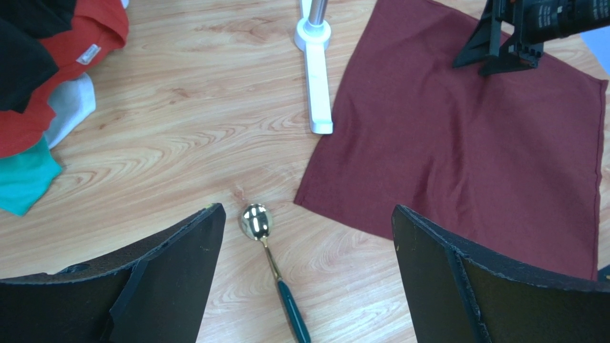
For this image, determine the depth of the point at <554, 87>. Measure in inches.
~23.2 in.
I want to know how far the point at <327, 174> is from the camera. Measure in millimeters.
~447 mm.
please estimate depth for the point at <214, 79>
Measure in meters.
~0.470 m.
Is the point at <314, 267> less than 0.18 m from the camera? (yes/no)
No.
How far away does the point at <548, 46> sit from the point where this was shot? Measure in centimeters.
~62.8 cm.
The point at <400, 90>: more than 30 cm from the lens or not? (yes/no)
Yes.
